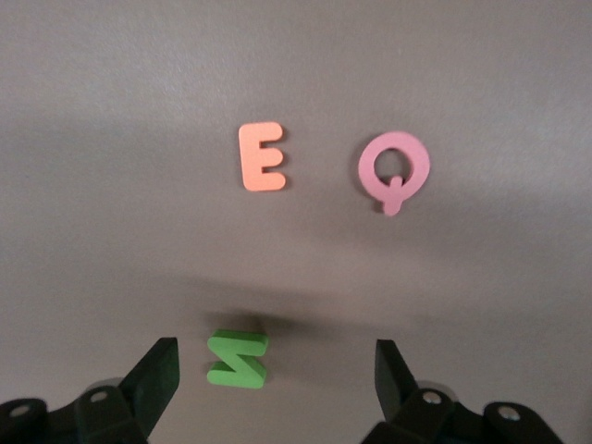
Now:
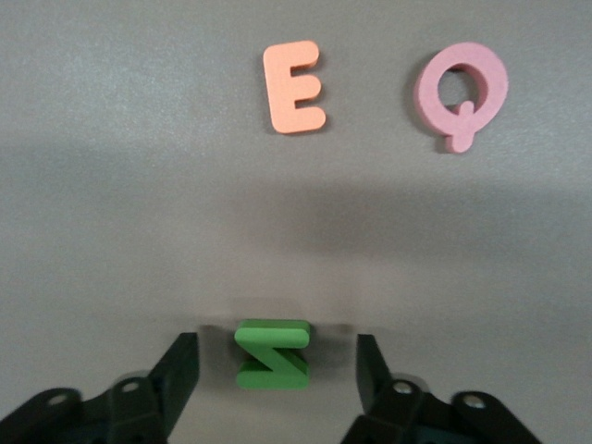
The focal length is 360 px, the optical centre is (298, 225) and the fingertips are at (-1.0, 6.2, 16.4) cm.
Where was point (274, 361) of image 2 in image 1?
[238, 364]
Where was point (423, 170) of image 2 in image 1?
[362, 225]
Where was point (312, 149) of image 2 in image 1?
[275, 202]
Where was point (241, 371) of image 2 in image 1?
[212, 370]
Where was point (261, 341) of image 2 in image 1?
[228, 348]
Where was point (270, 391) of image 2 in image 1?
[234, 388]
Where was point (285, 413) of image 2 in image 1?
[246, 406]
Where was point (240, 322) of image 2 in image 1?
[212, 331]
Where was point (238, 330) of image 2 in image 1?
[210, 338]
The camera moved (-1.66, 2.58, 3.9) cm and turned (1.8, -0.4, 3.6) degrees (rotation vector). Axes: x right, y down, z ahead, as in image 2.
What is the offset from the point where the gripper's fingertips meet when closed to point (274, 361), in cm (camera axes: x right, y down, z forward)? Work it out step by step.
In image 1: (238, 364)
Lens distortion: small
With the camera's turn undone = (238, 364) rotated by (-1.8, 0.4, -3.6) degrees = (249, 380)
Parallax in x = 249 - 274 = -25 px
Pixels from centre = 249 - 298 = -49 px
Depth = (focal length * move right - pixels from centre * move ahead) / parallax = (360 * (-1.66) - (-49) * 3.9) / (-25) = (-597.6 - (-191.1)) / (-25) = -406.5 / (-25) = 16.3 cm
Right of the camera = (x - centre x) * depth / focal length = (274 - 298) * 16.3 / 360 = -1.1 cm
Down from the camera = (y - centre y) * depth / focal length = (361 - 225) * 16.3 / 360 = 6.2 cm
Offset = (right, down, depth) - fingertips = (-1.1, 6.2, 16.3) - (-1.0, 6.2, 16.4) = (-0.1, 0.0, -0.1) cm
Between the fingers? yes
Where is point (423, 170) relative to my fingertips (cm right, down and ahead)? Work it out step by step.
In image 1: (362, 225)
Lens distortion: small
With the camera's turn undone = (362, 225) rotated by (-1.8, 0.4, -3.6) degrees = (365, 232)
Parallax in y = 232 - 170 = 62 px
Pixels from centre = 232 - 225 = 7 px
Depth = (focal length * move down - pixels from centre * move ahead) / parallax = (360 * 2.58 - 7 * 3.9) / 62 = (928.8 - 27.3) / 62 = 901.5 / 62 = 14.5 cm
Right of the camera = (x - centre x) * depth / focal length = (423 - 298) * 14.5 / 360 = 5.0 cm
Down from the camera = (y - centre y) * depth / focal length = (170 - 225) * 14.5 / 360 = -2.2 cm
Offset = (right, down, depth) - fingertips = (5.0, -2.2, 14.5) - (-1.0, 6.2, 16.4) = (6.0, -8.4, -1.9) cm
Between the fingers? no
